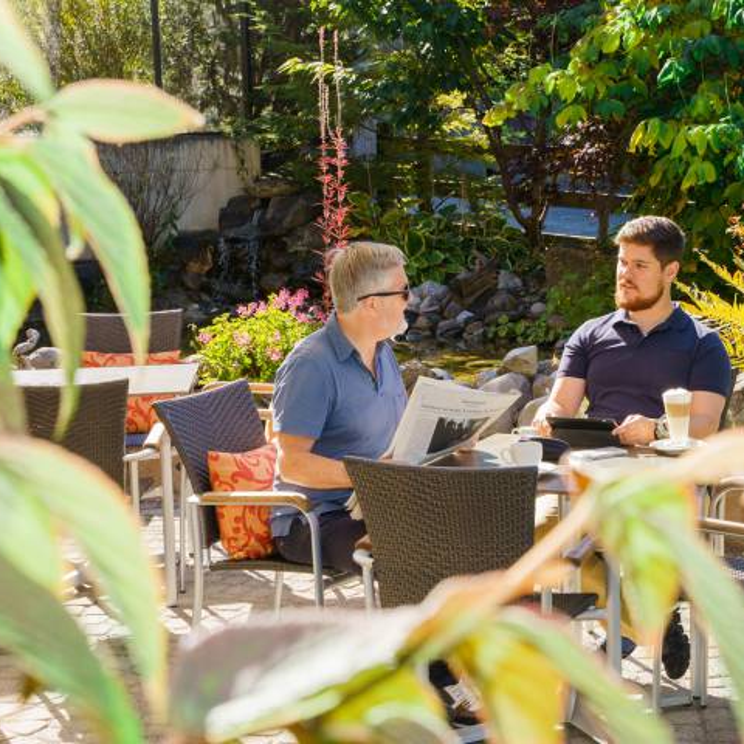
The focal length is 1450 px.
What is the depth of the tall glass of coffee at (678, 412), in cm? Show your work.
Opposite edges: (675, 388), (682, 442)
True size ~ 15.9 cm
Size in pixels = sqrt((682 - 675)**2 + (442 - 388)**2) = 54 px
Distance from the camera = focal length * true size / size in pixels = 1450 * 15.9 / 54 = 426.9 cm
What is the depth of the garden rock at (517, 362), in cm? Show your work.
Opposite edges: (501, 361), (538, 361)
True size ~ 21.7 cm
Size in pixels = 538 - 501 = 37 px
Distance from the camera = focal length * true size / size in pixels = 1450 * 21.7 / 37 = 850.4 cm
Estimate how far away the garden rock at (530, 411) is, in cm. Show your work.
Opposite edges: (516, 425), (547, 396)
True size ~ 20.6 cm
Size in pixels = sqrt((547 - 516)**2 + (425 - 396)**2) = 42 px
Distance from the camera = focal length * true size / size in pixels = 1450 * 20.6 / 42 = 711.2 cm
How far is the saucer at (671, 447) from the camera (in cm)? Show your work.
Opposite edges: (648, 445), (700, 445)
True size ~ 15.1 cm
Size in pixels = 700 - 648 = 52 px
Distance from the camera = focal length * true size / size in pixels = 1450 * 15.1 / 52 = 421.1 cm
